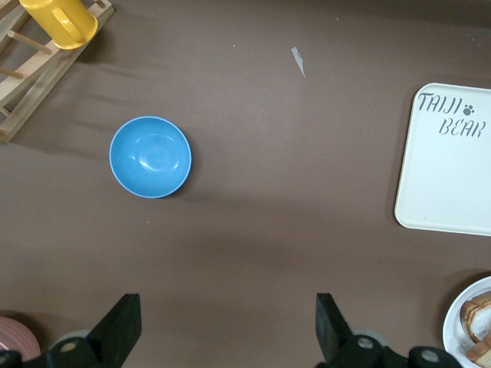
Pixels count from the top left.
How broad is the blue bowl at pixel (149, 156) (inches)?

5.3 in

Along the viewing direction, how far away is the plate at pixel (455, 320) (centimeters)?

57.6 cm

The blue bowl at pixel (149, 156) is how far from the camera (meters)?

0.528 m

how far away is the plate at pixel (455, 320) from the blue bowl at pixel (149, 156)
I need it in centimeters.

66.2 cm

